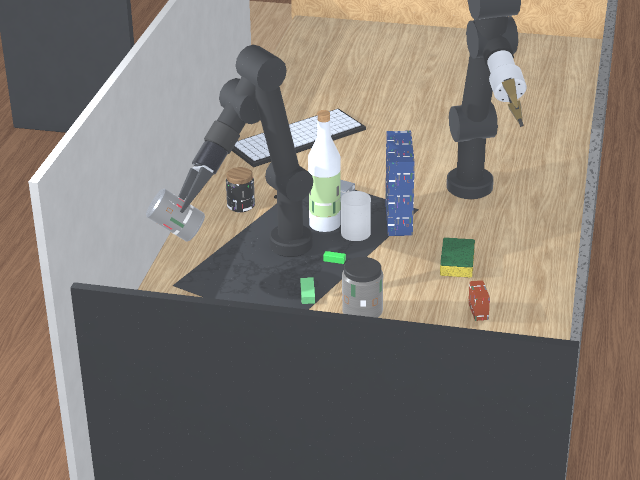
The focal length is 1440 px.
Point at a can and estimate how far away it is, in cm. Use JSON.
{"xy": [172, 215], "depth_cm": 311.0}
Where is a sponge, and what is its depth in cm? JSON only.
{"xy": [457, 257], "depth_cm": 329.5}
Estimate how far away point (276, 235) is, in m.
3.380
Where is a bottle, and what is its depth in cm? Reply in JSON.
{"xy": [324, 179], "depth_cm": 337.9}
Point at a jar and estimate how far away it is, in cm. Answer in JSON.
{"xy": [362, 287], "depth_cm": 308.7}
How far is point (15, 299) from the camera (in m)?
4.388
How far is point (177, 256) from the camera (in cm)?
337.5
